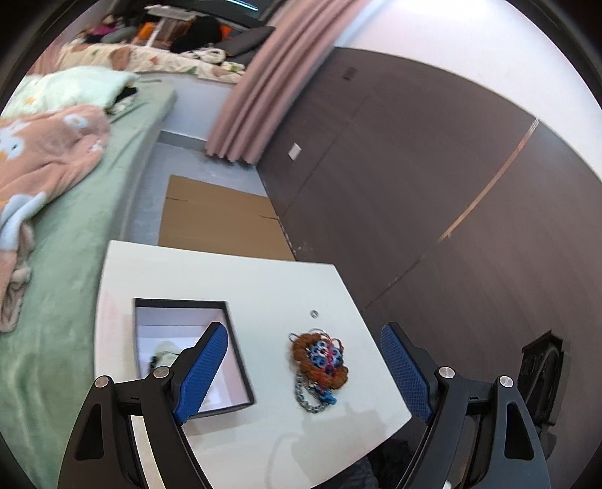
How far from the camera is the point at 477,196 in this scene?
0.539 m

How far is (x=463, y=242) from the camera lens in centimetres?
57.4

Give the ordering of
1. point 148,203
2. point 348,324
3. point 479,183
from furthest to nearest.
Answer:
point 148,203
point 479,183
point 348,324

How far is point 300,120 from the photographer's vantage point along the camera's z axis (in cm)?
132.1

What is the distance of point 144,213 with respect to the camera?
845mm

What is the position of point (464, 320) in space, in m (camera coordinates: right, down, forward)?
(0.475, 0.175, 0.547)

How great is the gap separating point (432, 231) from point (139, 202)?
1.213m

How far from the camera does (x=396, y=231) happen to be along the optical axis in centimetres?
77.0

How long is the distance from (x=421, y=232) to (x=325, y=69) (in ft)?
4.328

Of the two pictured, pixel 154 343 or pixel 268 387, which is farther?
pixel 268 387

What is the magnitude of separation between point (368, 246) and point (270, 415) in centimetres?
73.4

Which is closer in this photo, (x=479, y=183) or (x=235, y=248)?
(x=479, y=183)

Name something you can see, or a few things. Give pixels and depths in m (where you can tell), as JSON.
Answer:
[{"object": "black box", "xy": [180, 305], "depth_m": 0.211}, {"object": "small ring", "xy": [313, 313]}, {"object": "white bench", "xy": [225, 278], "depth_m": 0.334}]

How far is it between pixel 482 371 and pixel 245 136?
1.747 meters

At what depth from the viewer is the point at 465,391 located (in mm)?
57

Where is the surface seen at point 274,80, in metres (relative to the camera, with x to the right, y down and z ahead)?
(-0.180, -1.133, 1.122)

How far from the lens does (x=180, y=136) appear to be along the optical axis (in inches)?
51.74

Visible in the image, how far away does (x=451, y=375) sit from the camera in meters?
0.066
